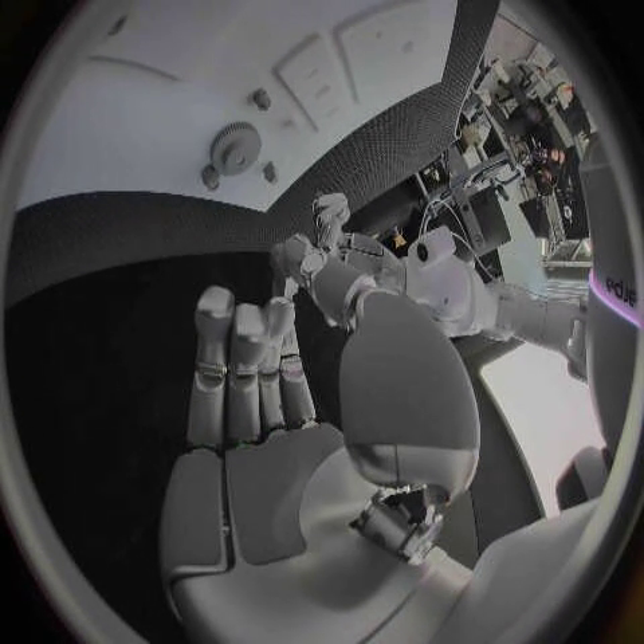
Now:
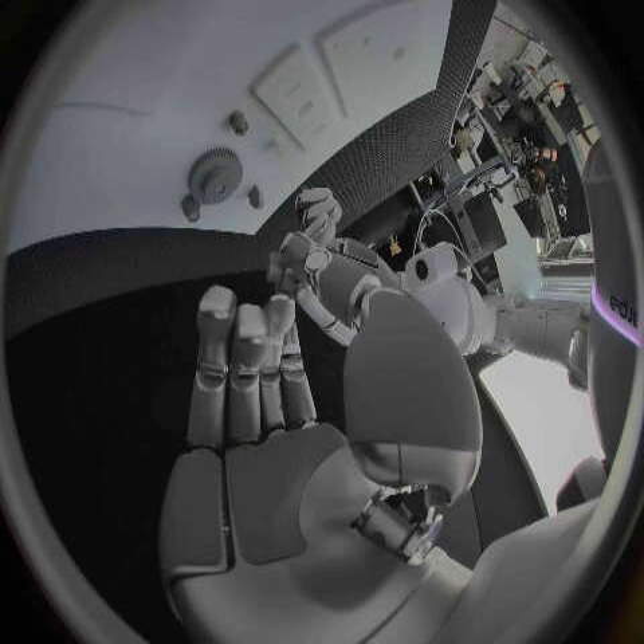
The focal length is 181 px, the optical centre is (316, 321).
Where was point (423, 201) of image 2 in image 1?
[428, 193]
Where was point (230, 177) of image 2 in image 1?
[249, 150]
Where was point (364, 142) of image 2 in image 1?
[373, 129]
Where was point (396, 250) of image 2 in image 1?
[401, 242]
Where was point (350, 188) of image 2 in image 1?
[359, 173]
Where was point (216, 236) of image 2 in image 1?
[230, 210]
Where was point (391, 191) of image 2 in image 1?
[397, 179]
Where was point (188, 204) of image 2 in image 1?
[208, 173]
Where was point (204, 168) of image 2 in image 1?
[226, 140]
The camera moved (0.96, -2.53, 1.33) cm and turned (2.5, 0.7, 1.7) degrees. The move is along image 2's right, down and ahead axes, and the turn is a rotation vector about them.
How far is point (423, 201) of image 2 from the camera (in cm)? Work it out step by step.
Match in image 1: (428, 193)
Lens distortion: too large to triangulate
Estimated depth ≈ 92.5 cm
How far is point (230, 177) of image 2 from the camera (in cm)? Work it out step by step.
Match in image 1: (249, 150)
Lens distortion: too large to triangulate
Estimated depth ≈ 15.8 cm
